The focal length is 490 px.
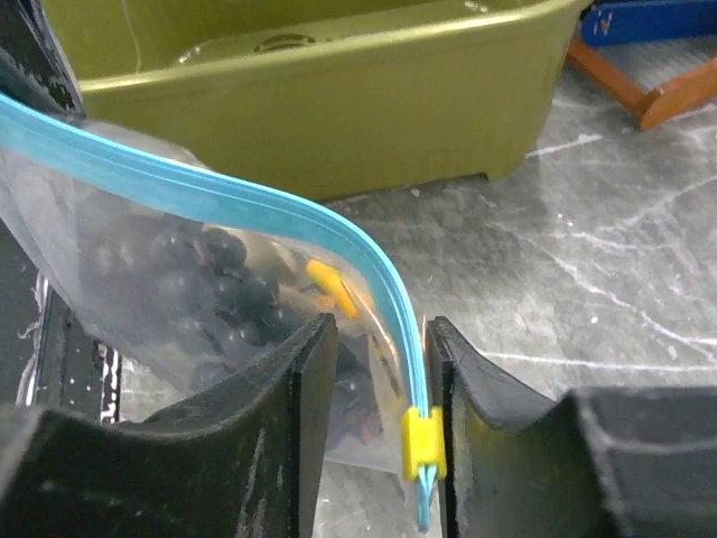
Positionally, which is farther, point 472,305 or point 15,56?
point 472,305

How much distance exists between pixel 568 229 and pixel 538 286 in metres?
0.060

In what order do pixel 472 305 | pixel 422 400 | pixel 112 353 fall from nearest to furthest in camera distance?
pixel 422 400
pixel 472 305
pixel 112 353

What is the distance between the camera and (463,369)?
0.319ft

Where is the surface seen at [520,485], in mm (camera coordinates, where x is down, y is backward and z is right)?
(24, -52, 18)

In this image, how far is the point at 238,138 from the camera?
0.324m

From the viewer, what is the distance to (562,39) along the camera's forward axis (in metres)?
0.290

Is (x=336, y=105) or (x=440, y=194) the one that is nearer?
(x=336, y=105)

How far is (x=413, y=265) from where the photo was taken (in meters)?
0.384

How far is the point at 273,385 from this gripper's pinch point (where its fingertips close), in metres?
0.060

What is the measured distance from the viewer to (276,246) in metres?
0.141

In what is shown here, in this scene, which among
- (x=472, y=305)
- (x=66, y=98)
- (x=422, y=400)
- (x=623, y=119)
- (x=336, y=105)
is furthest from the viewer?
(x=623, y=119)

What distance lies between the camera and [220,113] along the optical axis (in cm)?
30.1

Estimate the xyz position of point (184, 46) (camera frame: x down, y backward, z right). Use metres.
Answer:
(-0.230, -0.515, -0.179)

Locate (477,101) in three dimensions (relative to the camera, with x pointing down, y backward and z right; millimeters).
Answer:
(-112, -319, 80)

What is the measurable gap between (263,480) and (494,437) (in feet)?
0.144

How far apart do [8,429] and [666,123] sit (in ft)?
1.669

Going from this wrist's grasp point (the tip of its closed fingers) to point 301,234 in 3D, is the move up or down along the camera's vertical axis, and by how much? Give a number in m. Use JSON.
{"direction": "up", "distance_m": 0.027}

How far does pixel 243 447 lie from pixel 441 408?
5.6cm

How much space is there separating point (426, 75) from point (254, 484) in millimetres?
271

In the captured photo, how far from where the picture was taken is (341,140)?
340 millimetres

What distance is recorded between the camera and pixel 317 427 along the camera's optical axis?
0.127 metres

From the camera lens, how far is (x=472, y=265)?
14.79 inches

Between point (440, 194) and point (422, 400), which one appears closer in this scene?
point (422, 400)

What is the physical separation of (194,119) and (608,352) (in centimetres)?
31.3

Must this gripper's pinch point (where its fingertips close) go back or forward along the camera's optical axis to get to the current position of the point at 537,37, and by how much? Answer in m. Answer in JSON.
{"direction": "forward", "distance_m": 0.125}

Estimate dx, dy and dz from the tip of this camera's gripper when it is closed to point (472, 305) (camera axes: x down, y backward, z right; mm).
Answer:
(9, -209, 79)
